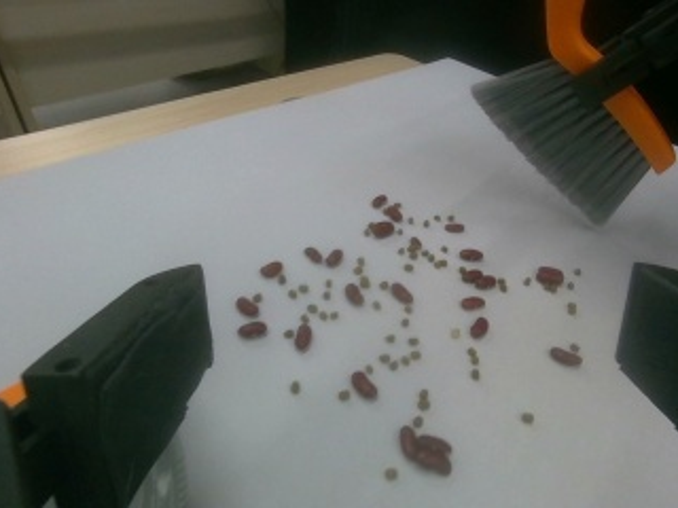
Q1. Depth reading at the beans at [401, 293]?
A) 2.4 inches B) 10.9 inches C) 23.0 inches D) 5.2 inches
A1. B

Q2. Depth reading at the brush at [585, 138]?
A) 6.5 inches B) 11.9 inches C) 3.6 inches D) 21.7 inches
A2. B

Q3. Depth reading at the surface at [543, 75]?
A) 11.7 inches B) 5.8 inches C) 2.8 inches
A3. A

Q4. Depth reading at the surface at [386, 79]?
A) 21.7 inches B) 14.7 inches C) 10.0 inches D) 32.1 inches
A4. A

Q5. Depth reading at the surface at [106, 83]?
A) 17.6 inches B) 56.1 inches C) 31.4 inches
A5. B

Q6. Depth reading at the surface at [126, 89]?
A) 258.0 inches B) 126.3 inches C) 61.9 inches D) 30.3 inches
A6. C

Q7. Give the depth of the surface at [268, 242] relative to the camera.
A) 12.2 inches B) 19.6 inches C) 7.6 inches D) 31.6 inches
A7. A

